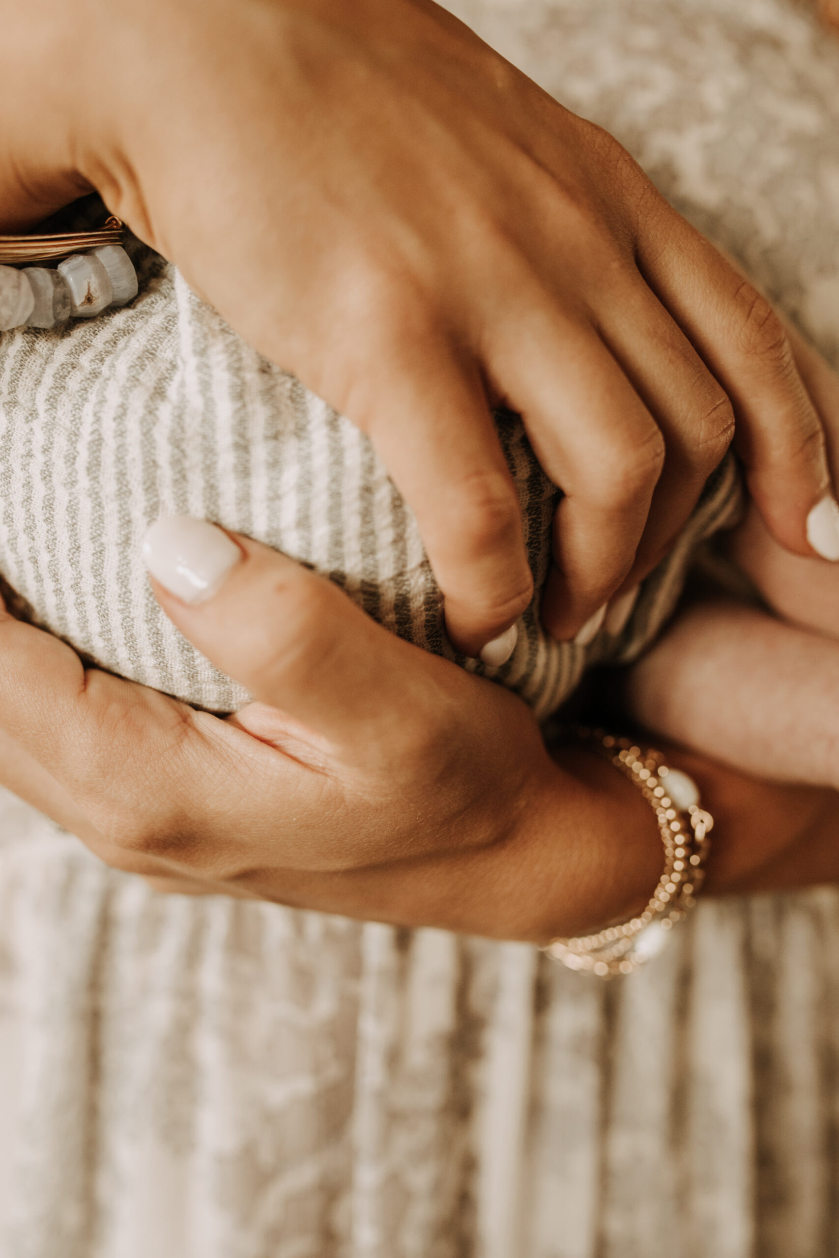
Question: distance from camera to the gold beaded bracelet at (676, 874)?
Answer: Approximately 25.4 centimetres.

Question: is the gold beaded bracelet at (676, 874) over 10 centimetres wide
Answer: Nope.

